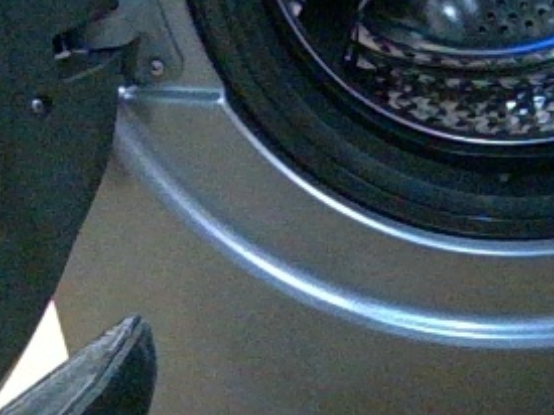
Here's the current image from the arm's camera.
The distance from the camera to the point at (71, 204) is 46.2 centimetres.
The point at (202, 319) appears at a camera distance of 59.1 centimetres.
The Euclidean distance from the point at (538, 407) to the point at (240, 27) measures 35.9 centimetres.
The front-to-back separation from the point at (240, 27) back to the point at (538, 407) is 11.3 centimetres.
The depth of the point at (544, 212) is 52.1 centimetres.
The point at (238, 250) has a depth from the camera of 55.1 centimetres.
